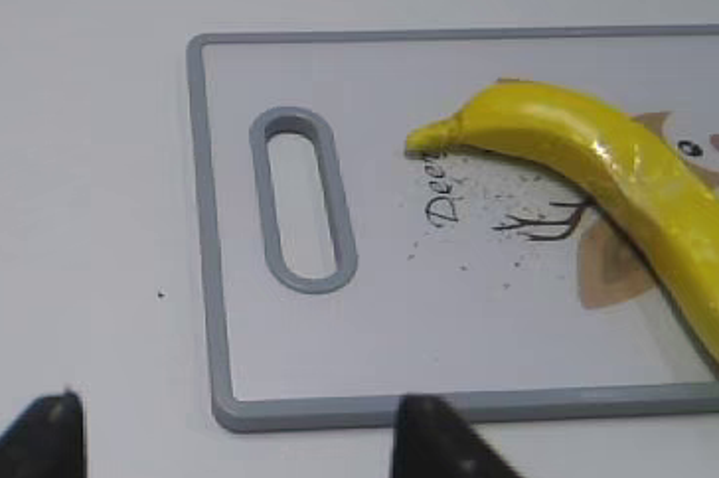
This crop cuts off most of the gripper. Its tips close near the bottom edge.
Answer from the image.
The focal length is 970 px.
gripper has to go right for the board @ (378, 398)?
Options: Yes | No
Yes
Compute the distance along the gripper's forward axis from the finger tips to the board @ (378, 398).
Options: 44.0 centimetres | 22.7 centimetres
22.7 centimetres
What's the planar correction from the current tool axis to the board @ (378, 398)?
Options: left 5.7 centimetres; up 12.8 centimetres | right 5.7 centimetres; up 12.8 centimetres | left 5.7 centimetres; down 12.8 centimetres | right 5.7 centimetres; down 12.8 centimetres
right 5.7 centimetres; down 12.8 centimetres
